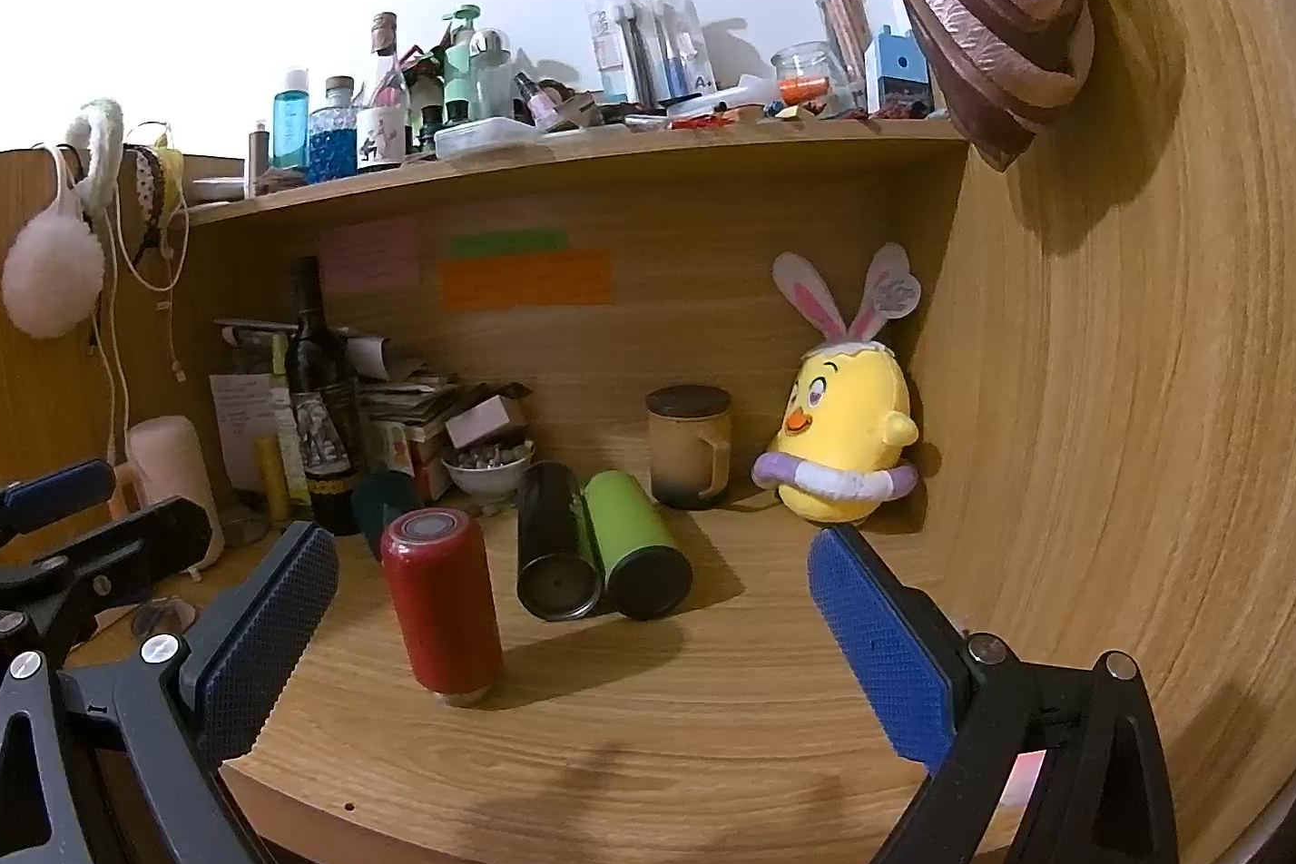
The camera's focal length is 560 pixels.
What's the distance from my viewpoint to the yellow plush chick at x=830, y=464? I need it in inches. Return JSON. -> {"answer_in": 18.1}
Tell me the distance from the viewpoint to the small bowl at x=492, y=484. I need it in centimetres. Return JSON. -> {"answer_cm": 61.3}
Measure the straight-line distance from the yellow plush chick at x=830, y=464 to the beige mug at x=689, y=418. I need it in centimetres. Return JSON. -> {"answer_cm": 15.1}
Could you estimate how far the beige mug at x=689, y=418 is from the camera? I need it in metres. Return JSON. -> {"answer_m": 0.552}
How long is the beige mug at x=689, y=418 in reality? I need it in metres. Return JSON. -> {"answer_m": 0.134}
